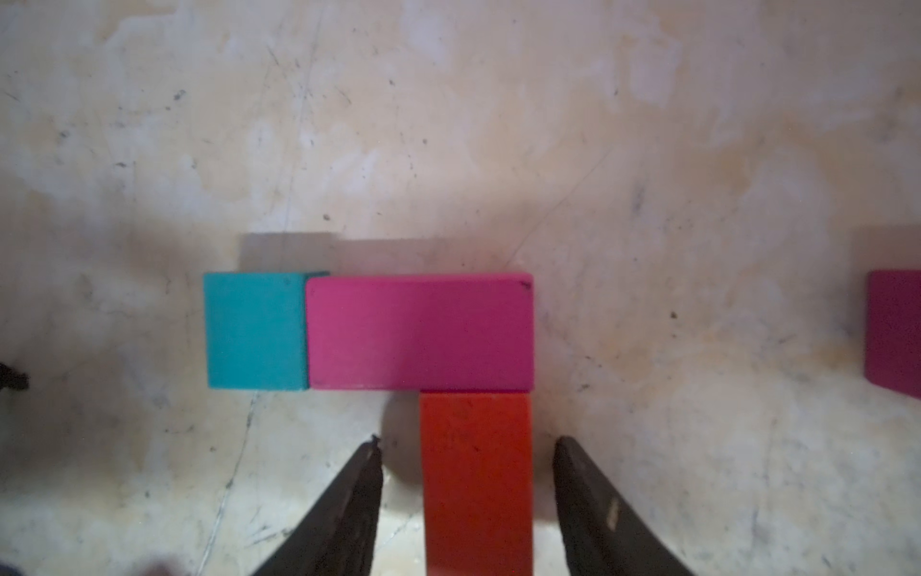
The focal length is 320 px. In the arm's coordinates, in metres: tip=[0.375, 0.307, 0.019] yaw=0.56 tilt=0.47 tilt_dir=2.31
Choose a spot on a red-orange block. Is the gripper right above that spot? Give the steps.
Red-orange block: at (476, 474)
Where the gripper would land: (463, 469)
Offset right in the picture ≈ 0.004 m
Offset up in the picture ≈ 0.004 m
Picture right, in the arm's axes = (cos(yaw), sin(yaw)) = (cos(0.56), sin(0.56)) = (0.847, 0.531)
Picture up, in the arm's axes = (-sin(yaw), cos(yaw)) = (-0.531, 0.847)
Move = offset right * picture right + offset up * picture up = 0.004 * (0.847, 0.531) + 0.004 * (-0.531, 0.847) = (0.001, 0.006) m
Target = tip + move = (0.375, 0.307) + (0.001, 0.006) = (0.376, 0.313) m
Distance to move = sqrt(0.001^2 + 0.006^2) = 0.006 m
Lined up (within 0.02 m)? 0.006 < 0.02, so yes
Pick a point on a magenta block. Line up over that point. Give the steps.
Magenta block: at (420, 332)
Where the gripper would land: (463, 469)
Offset right in the picture ≈ -0.010 m
Offset up in the picture ≈ 0.038 m
Picture right, in the arm's axes = (cos(yaw), sin(yaw)) = (cos(0.56), sin(0.56)) = (0.847, 0.531)
Picture up, in the arm's axes = (-sin(yaw), cos(yaw)) = (-0.531, 0.847)
Move = offset right * picture right + offset up * picture up = -0.010 * (0.847, 0.531) + 0.038 * (-0.531, 0.847) = (-0.029, 0.027) m
Target = tip + move = (0.375, 0.307) + (-0.029, 0.027) = (0.346, 0.334) m
Distance to move = sqrt((-0.029)^2 + 0.027^2) = 0.040 m
Lined up before moving (within 0.02 m)? 0.040 >= 0.02, so no
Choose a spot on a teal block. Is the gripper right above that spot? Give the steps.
Teal block: at (255, 330)
Where the gripper would land: (463, 469)
Offset right in the picture ≈ -0.056 m
Offset up in the picture ≈ 0.039 m
Picture right, in the arm's axes = (cos(yaw), sin(yaw)) = (cos(0.56), sin(0.56)) = (0.847, 0.531)
Picture up, in the arm's axes = (-sin(yaw), cos(yaw)) = (-0.531, 0.847)
Move = offset right * picture right + offset up * picture up = -0.056 * (0.847, 0.531) + 0.039 * (-0.531, 0.847) = (-0.068, 0.003) m
Target = tip + move = (0.375, 0.307) + (-0.068, 0.003) = (0.307, 0.310) m
Distance to move = sqrt((-0.068)^2 + 0.003^2) = 0.068 m
Lined up (within 0.02 m)? 0.068 >= 0.02, so no
